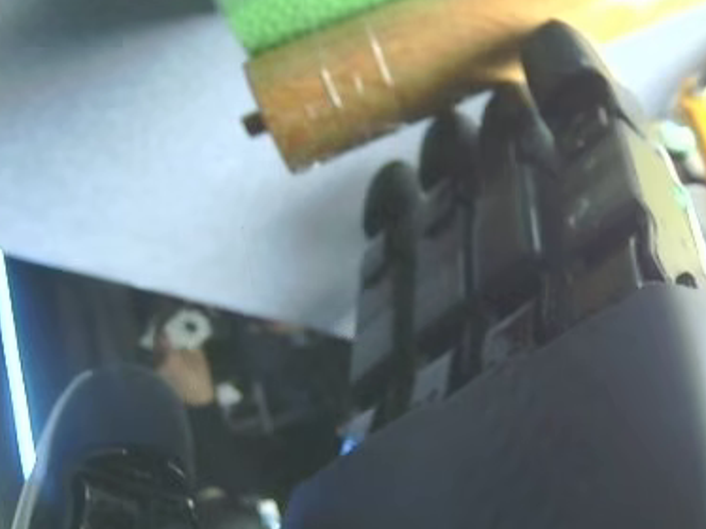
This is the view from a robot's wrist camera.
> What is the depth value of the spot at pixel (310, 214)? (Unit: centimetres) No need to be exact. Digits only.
37
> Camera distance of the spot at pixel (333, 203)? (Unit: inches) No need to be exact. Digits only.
15
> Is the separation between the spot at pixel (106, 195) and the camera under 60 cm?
Yes
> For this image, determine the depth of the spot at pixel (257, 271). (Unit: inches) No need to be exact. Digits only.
16
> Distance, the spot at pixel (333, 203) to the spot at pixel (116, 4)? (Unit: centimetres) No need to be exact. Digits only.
18
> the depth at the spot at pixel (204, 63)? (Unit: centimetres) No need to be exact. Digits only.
25
